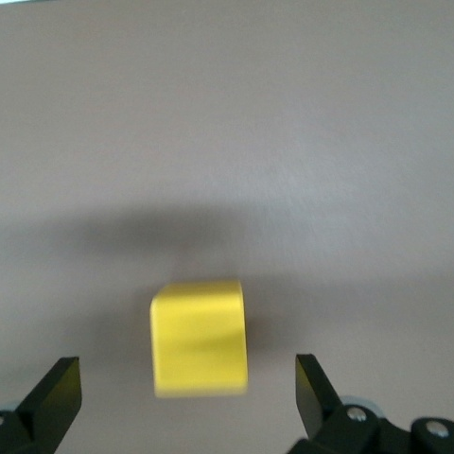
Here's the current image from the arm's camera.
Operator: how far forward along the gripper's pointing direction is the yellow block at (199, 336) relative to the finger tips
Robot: roughly 31 mm
